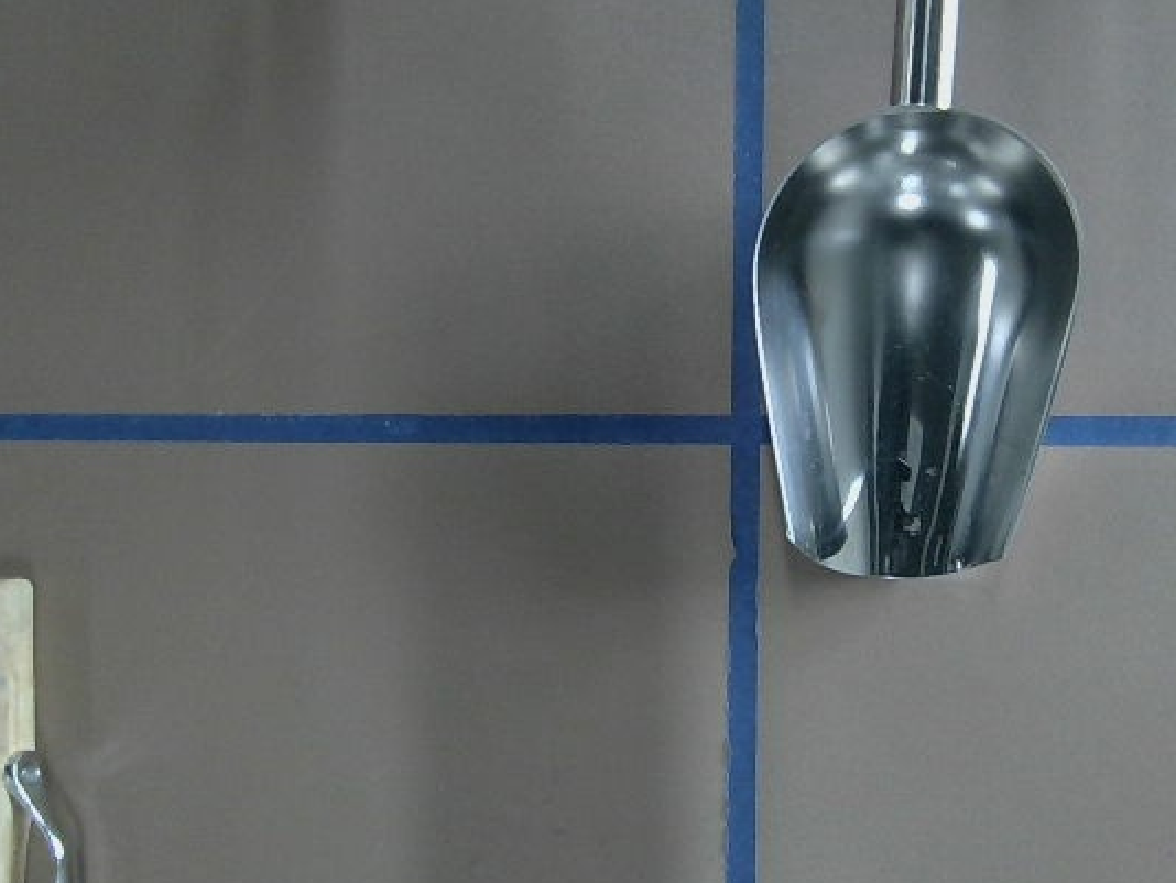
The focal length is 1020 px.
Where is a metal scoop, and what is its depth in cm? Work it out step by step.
Location: (915, 340)
Edge pixels: (756, 244), (1078, 244)
Span in the image = 1078 - 756 = 322 px
Real span ≈ 9.4 cm
Distance = focal length * real span / span in the image = 1020 * 9.4 / 322 = 29.8 cm
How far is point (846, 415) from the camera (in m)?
0.32
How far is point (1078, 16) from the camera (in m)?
0.34
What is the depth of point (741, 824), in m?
0.35
